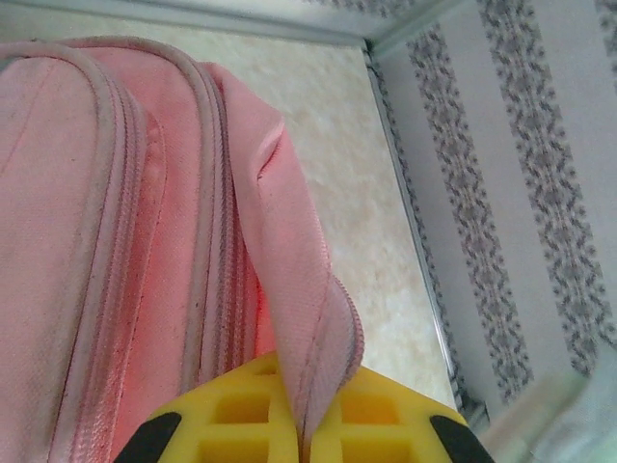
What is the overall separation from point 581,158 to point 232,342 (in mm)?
619

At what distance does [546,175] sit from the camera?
0.577 metres

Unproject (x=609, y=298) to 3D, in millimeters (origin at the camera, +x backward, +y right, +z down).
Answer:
(-550, 452, 94)

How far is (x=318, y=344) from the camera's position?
69 mm

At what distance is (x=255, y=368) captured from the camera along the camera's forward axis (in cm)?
8.0

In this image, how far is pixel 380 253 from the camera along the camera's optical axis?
2.019 feet

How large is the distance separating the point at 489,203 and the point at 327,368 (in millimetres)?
668

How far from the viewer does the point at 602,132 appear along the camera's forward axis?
1.689 feet

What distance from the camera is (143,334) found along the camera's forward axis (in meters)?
0.110

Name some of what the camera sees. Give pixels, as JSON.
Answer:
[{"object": "student bag", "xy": [124, 241]}]

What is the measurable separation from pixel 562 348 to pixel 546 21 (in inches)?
19.77

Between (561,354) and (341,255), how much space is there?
407 mm

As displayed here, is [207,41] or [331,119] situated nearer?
[207,41]

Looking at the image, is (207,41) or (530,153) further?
(530,153)

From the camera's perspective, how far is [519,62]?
0.568 meters

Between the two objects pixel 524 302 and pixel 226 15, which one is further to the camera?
pixel 524 302

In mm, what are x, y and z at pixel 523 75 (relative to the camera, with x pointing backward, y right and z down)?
(-568, 336, -241)

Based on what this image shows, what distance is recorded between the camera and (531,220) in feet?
1.988
